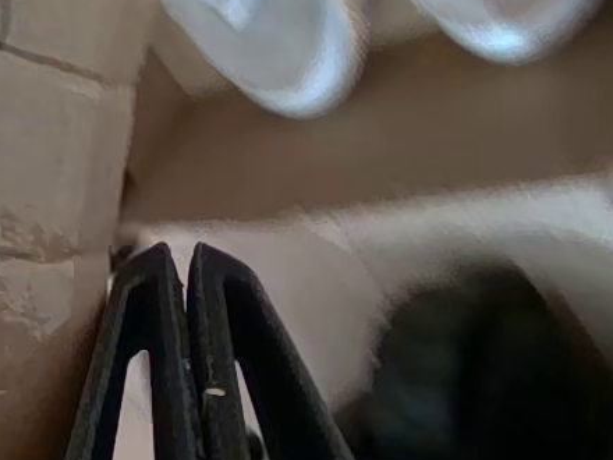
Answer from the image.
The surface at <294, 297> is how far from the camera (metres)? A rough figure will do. 0.70 metres.
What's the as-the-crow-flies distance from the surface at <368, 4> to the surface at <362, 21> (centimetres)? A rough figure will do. 1 centimetre.
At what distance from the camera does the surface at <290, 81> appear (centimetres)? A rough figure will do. 46 centimetres.
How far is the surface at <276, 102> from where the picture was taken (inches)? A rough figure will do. 19 inches.
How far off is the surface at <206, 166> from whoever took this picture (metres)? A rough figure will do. 0.47 metres.
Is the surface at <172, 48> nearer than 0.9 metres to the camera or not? Yes.
